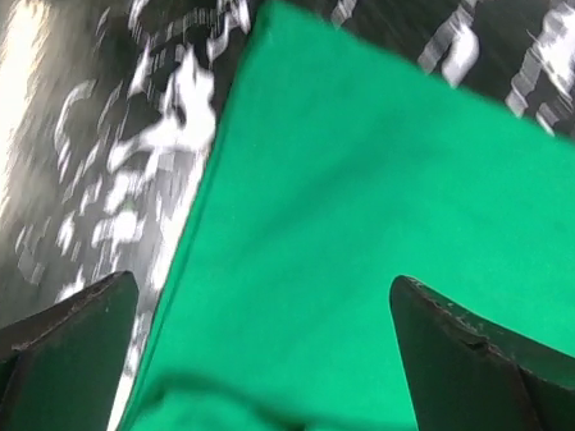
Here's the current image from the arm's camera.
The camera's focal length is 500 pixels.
Which lies at the greater depth: the green cloth at (370, 234) or the point at (398, 39)? the green cloth at (370, 234)
Distance of the point at (13, 78) from the lens? No need to be exact. Say it as you would aloud. nineteen centimetres
I want to know how far the point at (315, 239) is from the camera. No need to be exact. Say it as you would aloud. twenty-six centimetres
the point at (12, 105) further from lens than the point at (113, 310)
Yes or no? yes
